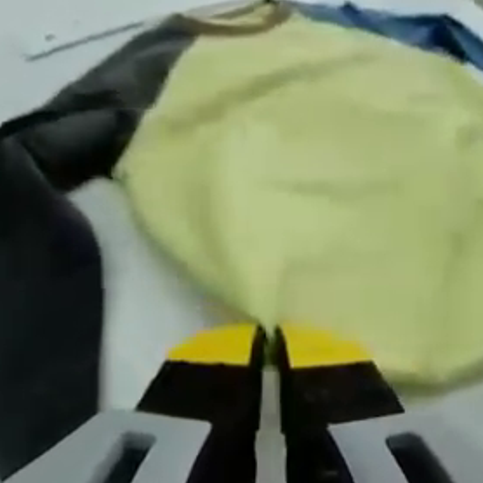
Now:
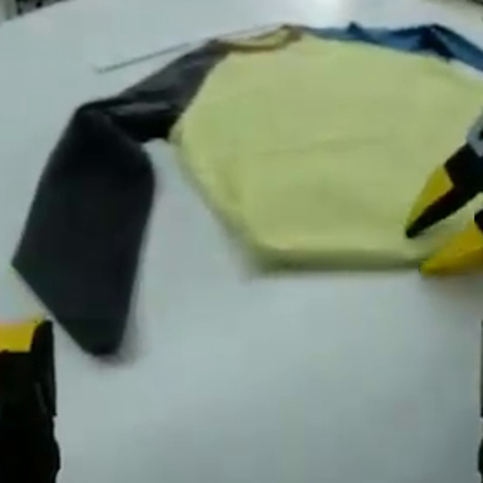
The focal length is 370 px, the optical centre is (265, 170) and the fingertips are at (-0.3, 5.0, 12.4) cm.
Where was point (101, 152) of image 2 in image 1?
[18, 212]
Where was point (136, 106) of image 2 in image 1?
[73, 121]
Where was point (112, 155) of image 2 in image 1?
[32, 216]
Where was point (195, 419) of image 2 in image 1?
out of view
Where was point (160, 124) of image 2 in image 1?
[105, 150]
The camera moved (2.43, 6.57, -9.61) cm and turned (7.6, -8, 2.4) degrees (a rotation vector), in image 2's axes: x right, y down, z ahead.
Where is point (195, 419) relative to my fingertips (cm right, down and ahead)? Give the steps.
Same point in image 1: out of view, so can't triangulate
Depth ≈ 14.3 cm
Right of the camera ≈ -3.3 cm
Down from the camera ≈ 11.7 cm
Offset = (right, down, depth) - fingertips = (-3.3, 11.7, 14.3) - (-0.3, 5.0, 12.4) = (-3.0, 6.7, 1.9) cm
Between the fingers? no
